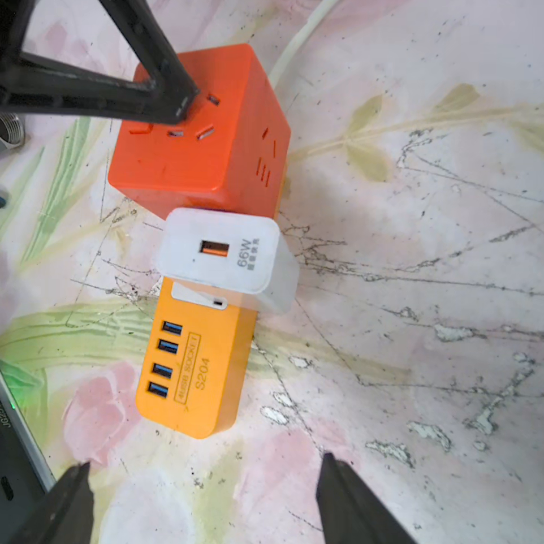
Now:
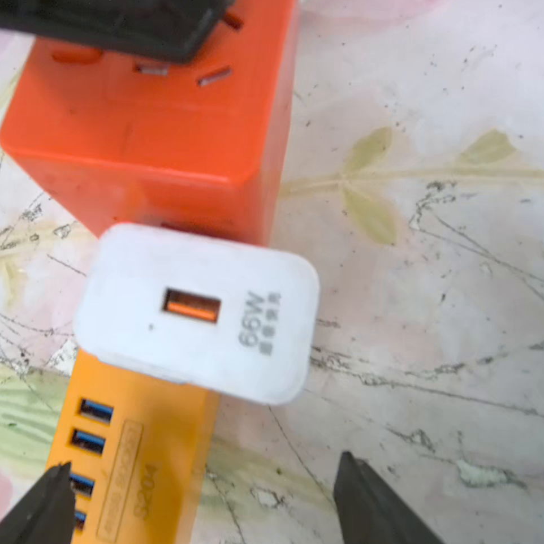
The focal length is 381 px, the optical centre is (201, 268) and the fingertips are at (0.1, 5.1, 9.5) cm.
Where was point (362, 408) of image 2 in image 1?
[365, 297]
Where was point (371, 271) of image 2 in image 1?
[369, 202]
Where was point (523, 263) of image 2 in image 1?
[486, 180]
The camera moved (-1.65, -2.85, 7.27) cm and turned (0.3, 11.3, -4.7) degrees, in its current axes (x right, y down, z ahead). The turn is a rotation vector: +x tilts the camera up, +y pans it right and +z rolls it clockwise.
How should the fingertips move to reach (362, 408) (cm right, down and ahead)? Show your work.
In image 1: (365, 297)
Lens distortion: small
With the camera's turn undone = (365, 297) rotated by (-0.3, -11.3, 4.7) degrees = (279, 307)
Parallax in y = 307 - 408 = -101 px
Pixels from centre = 307 - 268 = 39 px
Depth = (focal length · move down - pixels from centre · move ahead) / parallax = (381 · (-2.85) - 39 · 7.27) / (-101) = (-1085.85 - 283.53) / (-101) = -1369.38 / (-101) = 13.6 cm
Right of the camera ≈ 5.8 cm
Down from the camera ≈ 4.6 cm
Offset = (right, down, depth) - fingertips = (5.8, 4.6, 13.6) - (0.1, 5.1, 9.5) = (5.7, -0.5, 4.1) cm
If I closed now, would that point be between the fingertips? no
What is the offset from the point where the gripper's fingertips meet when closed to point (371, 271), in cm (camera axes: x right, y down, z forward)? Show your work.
In image 1: (369, 202)
Lens distortion: small
With the camera's turn undone = (369, 202) rotated by (-0.3, -11.3, 4.7) degrees = (290, 218)
Parallax in x = 290 - 371 = -81 px
Pixels from centre = 290 - 201 = 89 px
Depth = (focal length · move right - pixels from centre · move ahead) / parallax = (381 · (-1.65) - 89 · 7.27) / (-81) = (-628.65 - 647.03) / (-81) = -1275.68 / (-81) = 15.7 cm
Right of the camera = (x - centre x) · depth / focal length = (371 - 201) · 15.7 / 381 = 7.0 cm
Down from the camera = (y - centre y) · depth / focal length = (271 - 268) · 15.7 / 381 = 0.1 cm
Offset = (right, down, depth) - fingertips = (7.0, 0.1, 15.7) - (0.1, 5.1, 9.5) = (6.9, -5.0, 6.2) cm
If I closed now, would that point be between the fingertips? no
